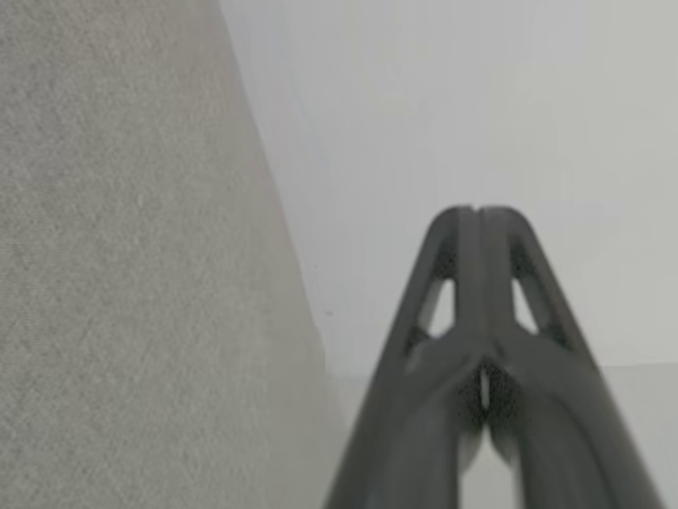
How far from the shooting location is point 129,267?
0.304m

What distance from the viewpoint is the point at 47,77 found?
0.256 meters

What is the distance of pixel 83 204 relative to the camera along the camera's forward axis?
0.274 metres

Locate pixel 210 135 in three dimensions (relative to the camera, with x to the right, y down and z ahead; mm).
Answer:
(-59, -55, 378)

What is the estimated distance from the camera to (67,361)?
10.52 inches

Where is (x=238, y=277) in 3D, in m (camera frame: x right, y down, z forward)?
(-0.048, 0.010, 0.414)

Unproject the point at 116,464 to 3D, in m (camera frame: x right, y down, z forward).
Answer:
(-0.072, 0.068, 0.298)

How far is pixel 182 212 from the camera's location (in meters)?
0.348

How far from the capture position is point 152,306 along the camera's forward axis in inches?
12.65

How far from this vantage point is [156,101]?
32.4 cm

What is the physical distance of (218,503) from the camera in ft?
1.245

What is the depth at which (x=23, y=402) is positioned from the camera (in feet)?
0.816
